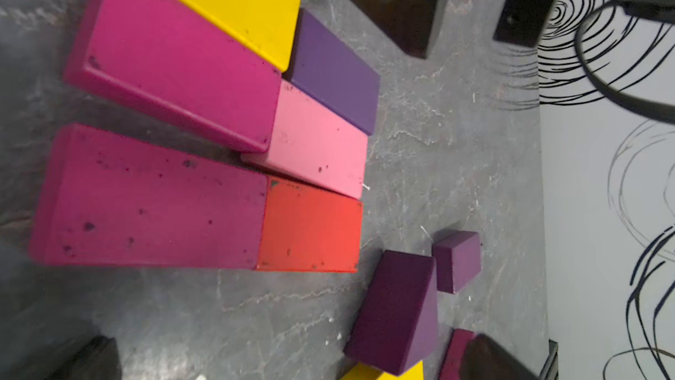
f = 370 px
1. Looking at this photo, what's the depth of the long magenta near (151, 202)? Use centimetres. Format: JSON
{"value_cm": 9.2}
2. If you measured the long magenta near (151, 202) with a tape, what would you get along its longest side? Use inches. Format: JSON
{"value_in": 2.4}
